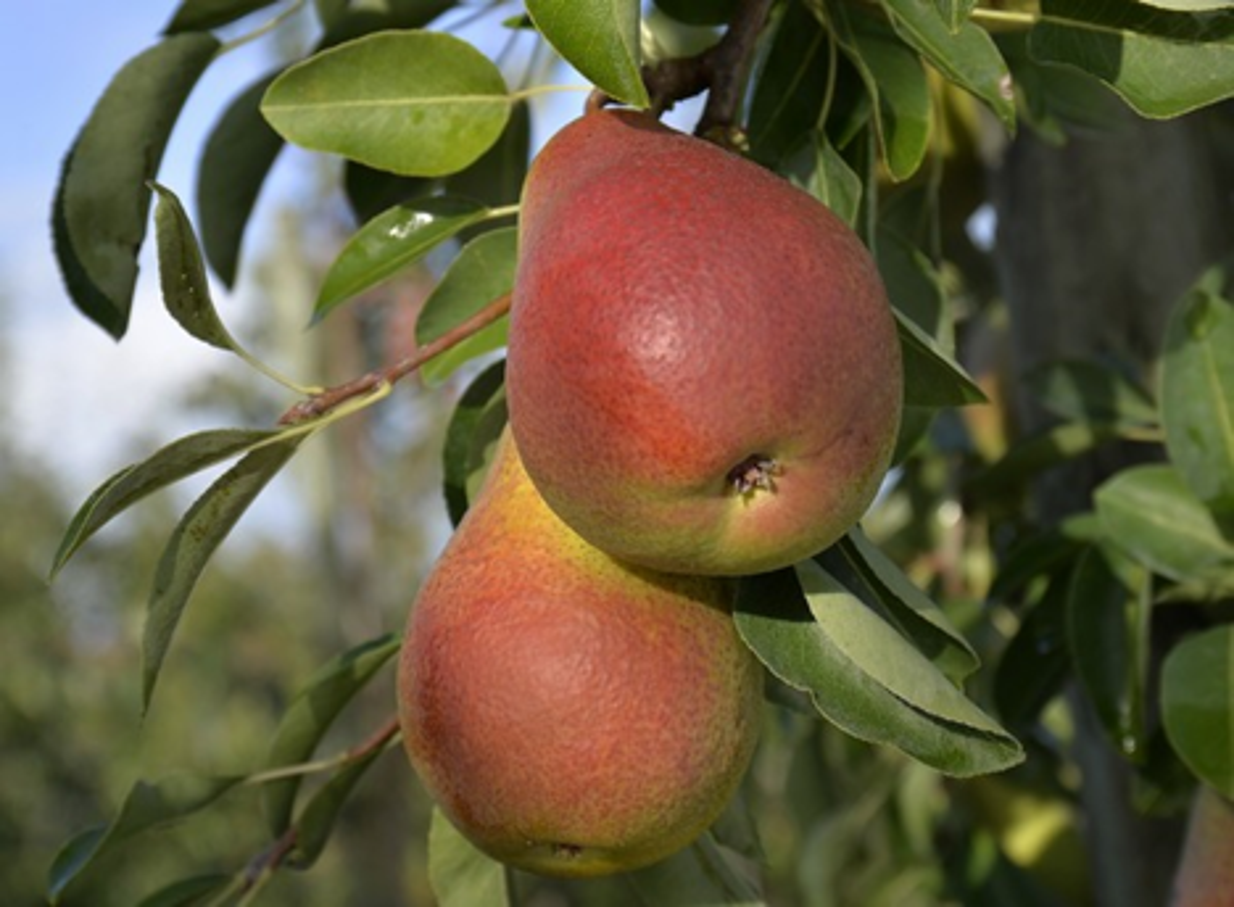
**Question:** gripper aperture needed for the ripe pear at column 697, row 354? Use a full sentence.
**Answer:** Width-wise, the ripe pear at column 697, row 354 comes in at 68 mm.

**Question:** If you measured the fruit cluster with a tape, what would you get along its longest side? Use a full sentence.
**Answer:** In real life, the fruit cluster is about 132 mm long.

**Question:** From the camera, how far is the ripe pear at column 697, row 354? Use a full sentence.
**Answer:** The scene depth at the ripe pear at column 697, row 354 is 451 mm.

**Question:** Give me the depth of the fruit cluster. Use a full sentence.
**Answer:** The depth of the fruit cluster is 460 mm.

